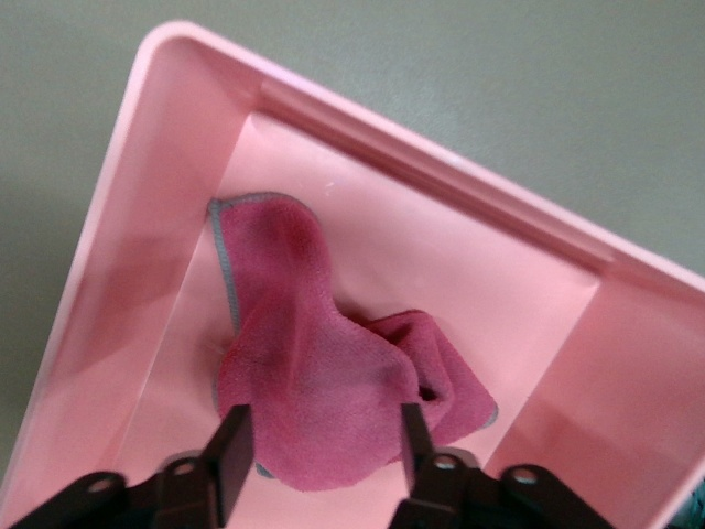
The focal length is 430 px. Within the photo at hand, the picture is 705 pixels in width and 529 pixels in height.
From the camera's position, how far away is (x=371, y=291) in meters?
0.248

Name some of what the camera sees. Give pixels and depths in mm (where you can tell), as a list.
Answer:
- magenta cloth (321, 376): 212 mm
- pink bin (463, 193)

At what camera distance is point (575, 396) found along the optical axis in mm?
236

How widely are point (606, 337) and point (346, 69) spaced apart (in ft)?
0.656

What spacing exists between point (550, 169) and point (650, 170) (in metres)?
0.056

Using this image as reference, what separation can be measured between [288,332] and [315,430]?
5.2cm

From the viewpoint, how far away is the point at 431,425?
9.22 inches

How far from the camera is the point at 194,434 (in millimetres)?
266

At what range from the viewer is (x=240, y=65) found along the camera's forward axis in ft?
0.448

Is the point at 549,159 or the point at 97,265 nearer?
the point at 97,265

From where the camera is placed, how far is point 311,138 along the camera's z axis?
0.225 m

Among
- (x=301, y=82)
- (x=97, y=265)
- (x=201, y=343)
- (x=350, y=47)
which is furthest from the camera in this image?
(x=201, y=343)

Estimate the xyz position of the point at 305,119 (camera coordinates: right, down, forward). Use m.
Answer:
(-0.025, -0.074, 0.215)

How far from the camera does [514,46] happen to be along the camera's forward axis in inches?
8.59

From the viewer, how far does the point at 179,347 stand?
25.1 cm

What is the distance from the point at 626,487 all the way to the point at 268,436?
17.0 cm

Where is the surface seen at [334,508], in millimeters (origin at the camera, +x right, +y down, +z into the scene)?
(-14, 164, 287)

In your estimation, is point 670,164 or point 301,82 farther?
point 670,164
